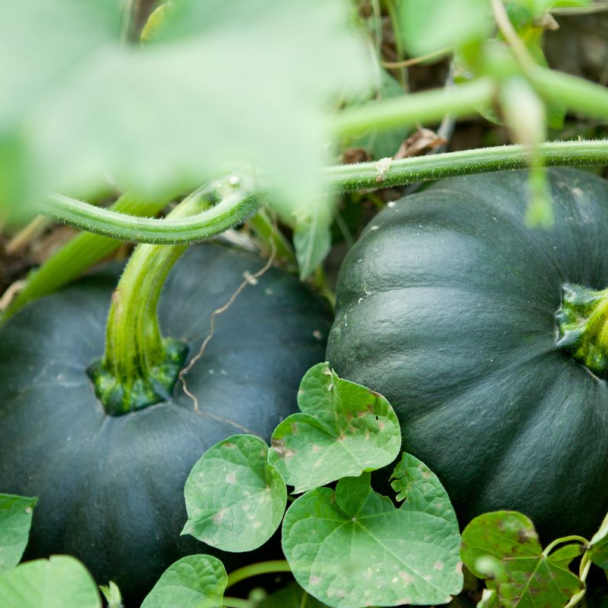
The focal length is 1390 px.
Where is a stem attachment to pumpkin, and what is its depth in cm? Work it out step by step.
Location: (138, 319)
Opposite edges: (111, 414), (208, 185)
Size in pixels = sqrt((208 - 111)^2 + (414 - 185)^2) = 249 px
True size: about 11.6 cm
Distance = focal length * true size / size in pixels = 1390 * 11.6 / 249 = 64.8 cm
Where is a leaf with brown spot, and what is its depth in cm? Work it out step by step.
Location: (335, 431)
Opposite edges: (270, 463), (390, 404)
Size in pixels = sqrt((390 - 270)^2 + (463 - 404)^2) = 134 px
True size: about 5.6 cm
Distance = focal length * true size / size in pixels = 1390 * 5.6 / 134 = 58.1 cm
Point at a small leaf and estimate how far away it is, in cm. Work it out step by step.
Location: (376, 543)
Opposite edges: (283, 551), (459, 537)
Size in pixels = sqrt((459 - 283)^2 + (551 - 537)^2) = 177 px
True size: about 7.2 cm
Distance = focal length * true size / size in pixels = 1390 * 7.2 / 177 = 56.5 cm
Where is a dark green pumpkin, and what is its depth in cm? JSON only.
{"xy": [504, 356], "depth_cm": 59.0}
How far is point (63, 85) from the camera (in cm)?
40.3
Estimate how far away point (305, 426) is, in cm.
59.3
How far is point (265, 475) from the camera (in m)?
0.594
